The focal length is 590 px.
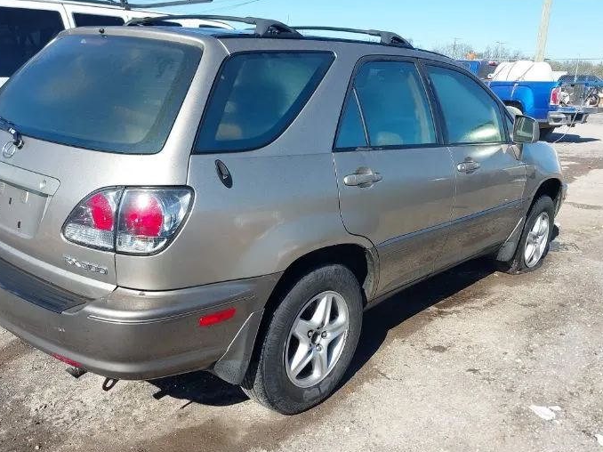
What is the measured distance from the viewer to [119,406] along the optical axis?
313 centimetres

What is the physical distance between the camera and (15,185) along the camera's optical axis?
262cm

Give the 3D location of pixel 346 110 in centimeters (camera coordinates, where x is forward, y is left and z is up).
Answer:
(307, -23, 60)

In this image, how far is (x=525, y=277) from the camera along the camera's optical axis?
17.1 feet

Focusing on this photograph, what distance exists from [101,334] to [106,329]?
0.10ft

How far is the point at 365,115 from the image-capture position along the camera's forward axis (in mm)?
3191

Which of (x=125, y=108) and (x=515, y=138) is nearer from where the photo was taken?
(x=125, y=108)

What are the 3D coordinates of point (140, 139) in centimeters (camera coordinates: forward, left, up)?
(238, 64, 34)

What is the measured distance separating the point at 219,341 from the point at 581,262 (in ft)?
14.3

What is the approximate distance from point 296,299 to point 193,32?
1.31 metres

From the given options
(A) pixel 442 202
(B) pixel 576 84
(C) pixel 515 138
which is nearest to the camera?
(A) pixel 442 202

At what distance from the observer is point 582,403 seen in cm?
320

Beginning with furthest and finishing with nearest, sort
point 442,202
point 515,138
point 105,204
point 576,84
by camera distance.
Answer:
1. point 576,84
2. point 515,138
3. point 442,202
4. point 105,204

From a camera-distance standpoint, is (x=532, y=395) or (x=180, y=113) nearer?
(x=180, y=113)

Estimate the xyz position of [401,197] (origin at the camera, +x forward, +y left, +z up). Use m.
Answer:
(3.30, -0.56, 0.16)

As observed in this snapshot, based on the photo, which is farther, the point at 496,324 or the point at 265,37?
the point at 496,324

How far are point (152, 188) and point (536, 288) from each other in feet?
12.2

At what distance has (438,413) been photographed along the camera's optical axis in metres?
3.09

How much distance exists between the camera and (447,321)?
422cm

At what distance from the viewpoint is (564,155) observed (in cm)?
1350

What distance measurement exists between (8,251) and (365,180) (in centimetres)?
171

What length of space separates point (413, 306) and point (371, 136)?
5.77 feet

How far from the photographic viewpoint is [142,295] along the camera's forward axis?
2294mm
